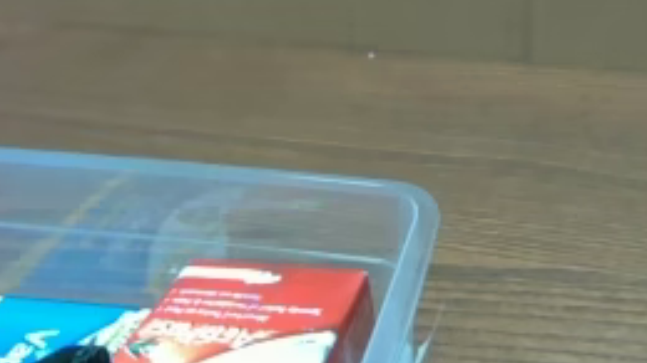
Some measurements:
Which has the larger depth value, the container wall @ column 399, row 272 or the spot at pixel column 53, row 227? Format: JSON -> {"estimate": "spot at pixel column 53, row 227"}
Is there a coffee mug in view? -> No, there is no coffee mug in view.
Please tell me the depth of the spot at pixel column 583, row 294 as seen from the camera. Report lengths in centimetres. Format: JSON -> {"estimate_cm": 38.5}
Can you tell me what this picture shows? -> A clear plastic container holding a red box and a blue package sits on a brown wood-grain surface.
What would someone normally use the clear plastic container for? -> Storing and organizing items
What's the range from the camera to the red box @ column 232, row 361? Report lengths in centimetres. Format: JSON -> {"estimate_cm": 26.9}
